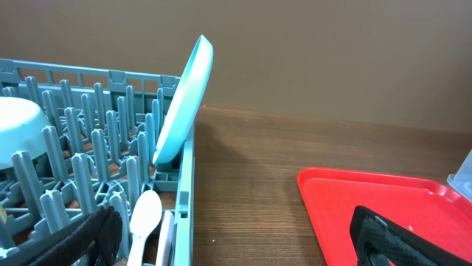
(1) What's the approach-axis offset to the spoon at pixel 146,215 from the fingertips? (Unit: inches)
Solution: 4 in
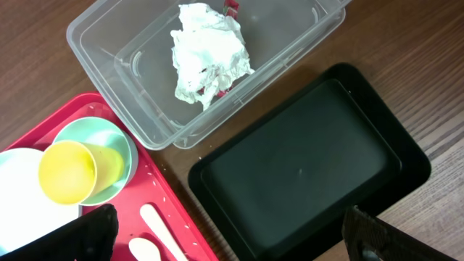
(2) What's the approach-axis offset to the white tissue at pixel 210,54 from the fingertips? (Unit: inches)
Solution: 10 in
